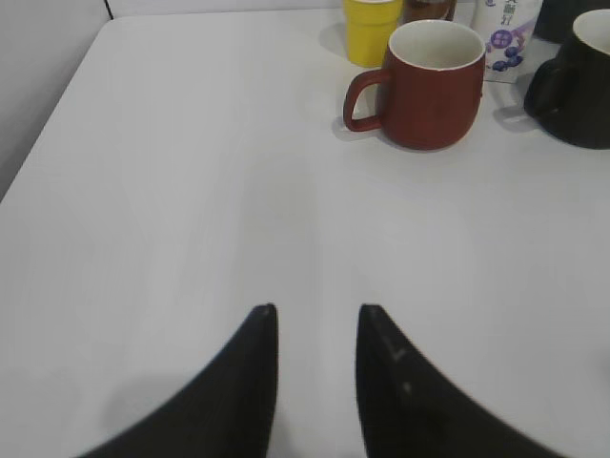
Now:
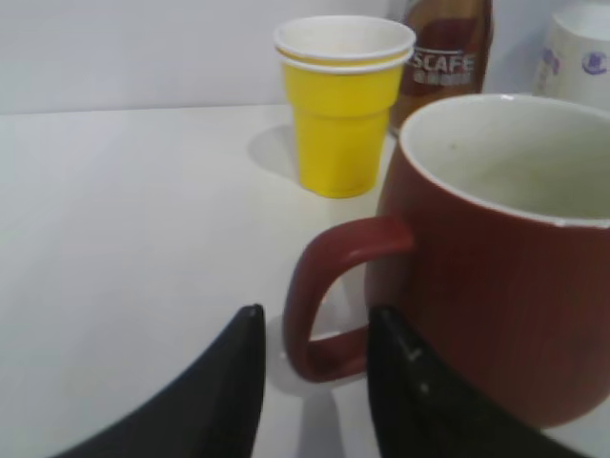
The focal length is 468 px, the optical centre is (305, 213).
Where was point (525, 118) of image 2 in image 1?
[444, 30]
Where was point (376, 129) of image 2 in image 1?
[388, 30]
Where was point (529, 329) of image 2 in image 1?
[422, 105]
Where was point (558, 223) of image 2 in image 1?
[428, 69]
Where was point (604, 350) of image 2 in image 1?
[447, 114]
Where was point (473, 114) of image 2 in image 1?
[423, 28]
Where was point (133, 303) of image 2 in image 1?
[276, 111]
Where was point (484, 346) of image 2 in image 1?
[409, 113]
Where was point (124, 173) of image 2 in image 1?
[254, 52]
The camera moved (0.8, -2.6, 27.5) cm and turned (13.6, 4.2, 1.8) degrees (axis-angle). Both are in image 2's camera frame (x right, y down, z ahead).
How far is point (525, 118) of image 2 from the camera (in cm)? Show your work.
Match in image 1: (444, 30)
Lens distortion: small
Without the rotation = (444, 30) rotated by (-13.6, -4.2, -1.8) degrees = (396, 148)
Parallax in x = 396 − 525 = -129 px
Pixels from centre = 396 − 305 = 91 px
Depth = (focal length × move right − pixels from centre × move ahead) / parallax = (468 × 0.8 − 91 × 27.5) / (-129) = (374.4 − 2502.5) / (-129) = -2128.1 / (-129) = 16.5 cm
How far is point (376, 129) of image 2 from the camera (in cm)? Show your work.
Match in image 1: (388, 30)
Lens distortion: small
Without the rotation = (388, 30) rotated by (-13.6, -4.2, -1.8) degrees = (345, 149)
Parallax in x = 345 − 376 = -31 px
Pixels from centre = 345 − 305 = 40 px
Depth = (focal length × move right − pixels from centre × move ahead) / parallax = (468 × 0.8 − 40 × 27.5) / (-31) = (374.4 − 1100) / (-31) = -725.6 / (-31) = 23.4 cm
